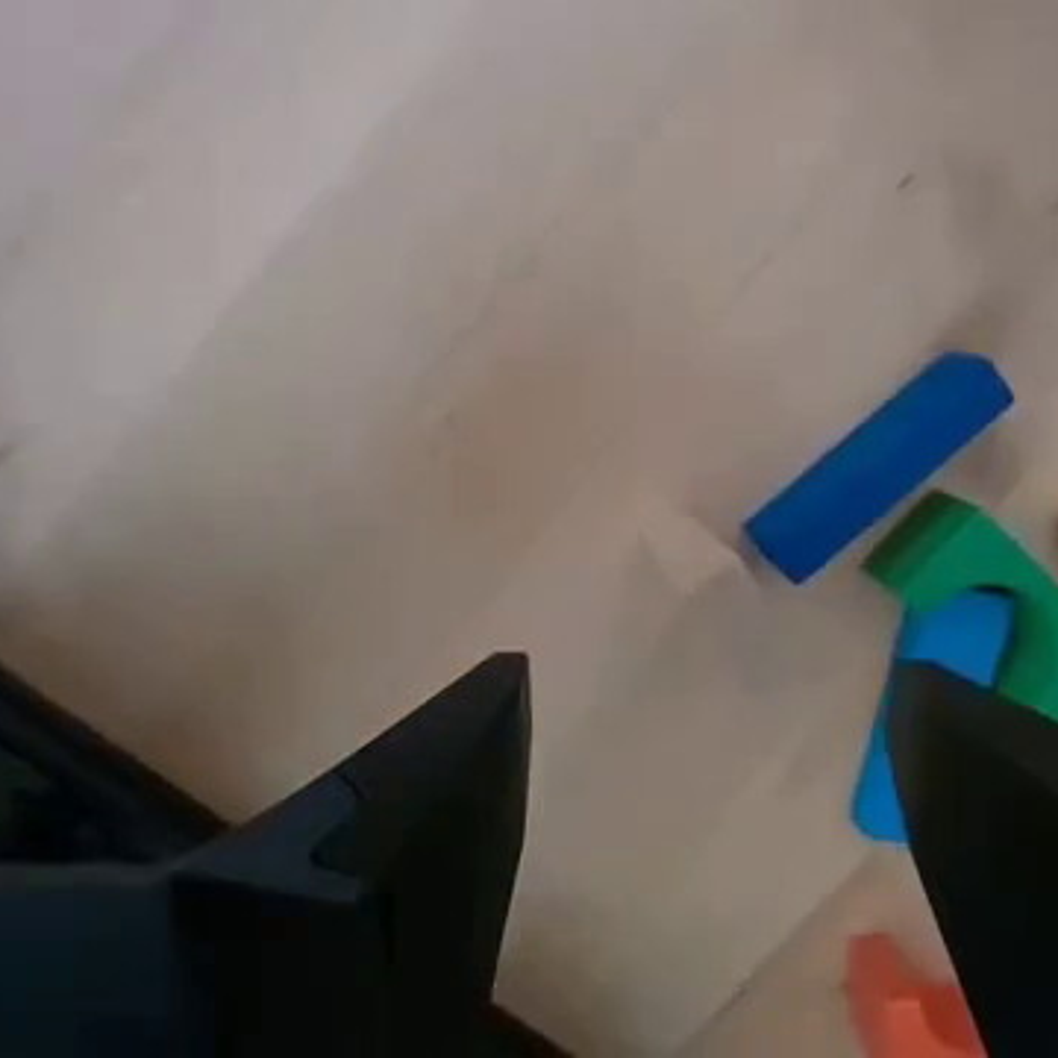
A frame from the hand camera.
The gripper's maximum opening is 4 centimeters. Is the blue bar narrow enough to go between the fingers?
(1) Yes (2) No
1
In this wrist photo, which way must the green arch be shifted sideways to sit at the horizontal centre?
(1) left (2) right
1
